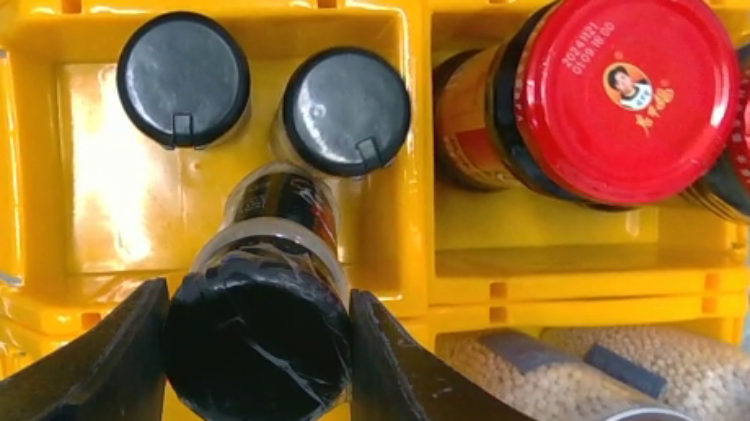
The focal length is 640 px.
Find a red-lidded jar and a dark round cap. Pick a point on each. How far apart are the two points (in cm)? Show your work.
Red-lidded jar: at (604, 108), depth ≈ 18.1 cm
Dark round cap: at (183, 74), depth ≈ 19.7 cm
Gap across the image ≈ 12.3 cm
Depth gap = 19.7 - 18.1 = 1.6 cm
Straight-line distance = sqrt(gap across the image^2 + depth gap^2) = sqrt(12.3^2 + 1.6^2) = 12.4 cm
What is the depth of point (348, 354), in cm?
12.9
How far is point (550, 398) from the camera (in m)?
0.21
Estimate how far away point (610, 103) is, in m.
0.18
